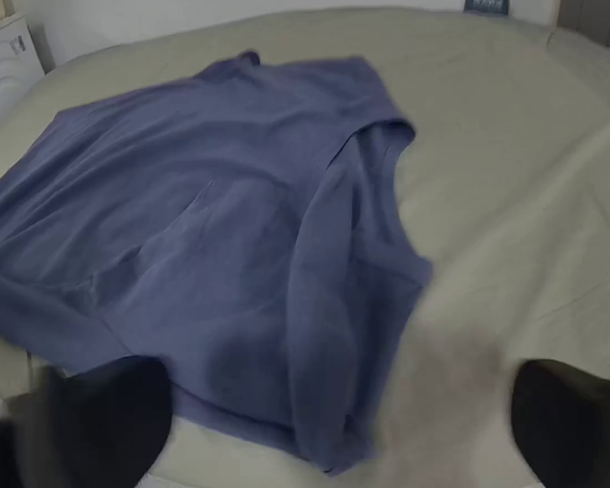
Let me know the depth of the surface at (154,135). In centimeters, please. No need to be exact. 36 centimeters
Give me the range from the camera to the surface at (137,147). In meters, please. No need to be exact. 0.34 meters
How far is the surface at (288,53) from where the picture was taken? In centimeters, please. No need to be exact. 50 centimeters
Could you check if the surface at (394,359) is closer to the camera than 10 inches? Yes
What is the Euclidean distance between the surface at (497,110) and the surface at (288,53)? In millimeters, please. 377 millimeters
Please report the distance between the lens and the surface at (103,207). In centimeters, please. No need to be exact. 29 centimeters
